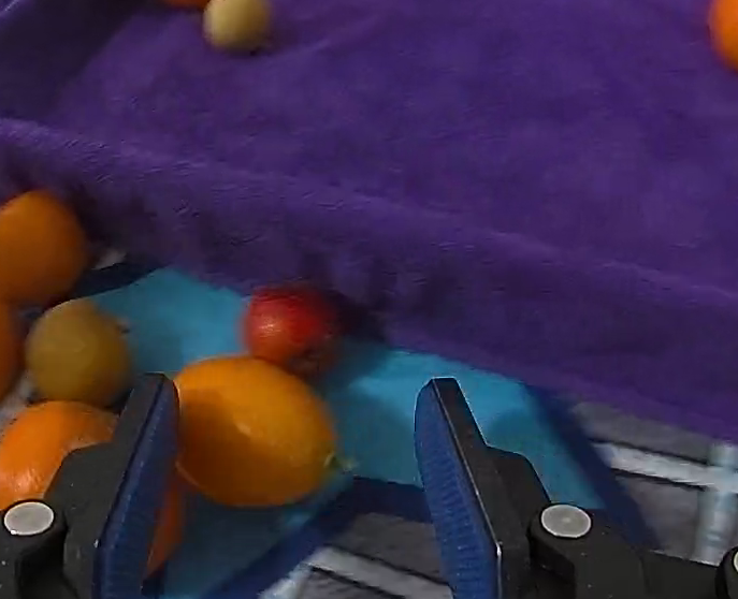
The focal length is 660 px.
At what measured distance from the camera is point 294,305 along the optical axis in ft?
0.48

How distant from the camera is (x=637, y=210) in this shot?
16.9cm

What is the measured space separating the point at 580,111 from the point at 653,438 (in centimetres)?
10.5

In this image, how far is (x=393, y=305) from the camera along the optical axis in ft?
0.48

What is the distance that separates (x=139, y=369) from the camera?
16.3cm

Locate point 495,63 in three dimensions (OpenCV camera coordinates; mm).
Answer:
(44, -78, 210)

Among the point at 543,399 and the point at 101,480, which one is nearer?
the point at 101,480

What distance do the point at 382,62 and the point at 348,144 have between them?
41mm

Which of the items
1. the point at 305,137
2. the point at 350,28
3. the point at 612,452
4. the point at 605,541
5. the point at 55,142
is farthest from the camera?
the point at 350,28

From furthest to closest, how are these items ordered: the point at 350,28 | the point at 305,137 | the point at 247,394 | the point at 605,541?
the point at 350,28 > the point at 305,137 > the point at 247,394 > the point at 605,541

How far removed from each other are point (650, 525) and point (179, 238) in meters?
0.13

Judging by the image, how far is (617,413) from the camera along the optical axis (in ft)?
0.47

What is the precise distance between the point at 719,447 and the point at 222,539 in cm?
11.2

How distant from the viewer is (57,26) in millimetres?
228

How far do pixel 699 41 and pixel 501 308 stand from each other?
6.01 inches

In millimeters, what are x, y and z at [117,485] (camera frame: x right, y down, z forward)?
(-32, 25, 81)

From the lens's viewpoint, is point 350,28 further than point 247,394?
Yes

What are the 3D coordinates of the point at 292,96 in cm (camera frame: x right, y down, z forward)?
(-2.5, -6.7, 20.9)

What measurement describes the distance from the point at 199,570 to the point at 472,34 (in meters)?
0.19

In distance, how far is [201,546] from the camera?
135 mm

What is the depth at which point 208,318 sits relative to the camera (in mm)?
169

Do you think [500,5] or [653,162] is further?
[500,5]

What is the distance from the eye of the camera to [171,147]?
0.20 metres
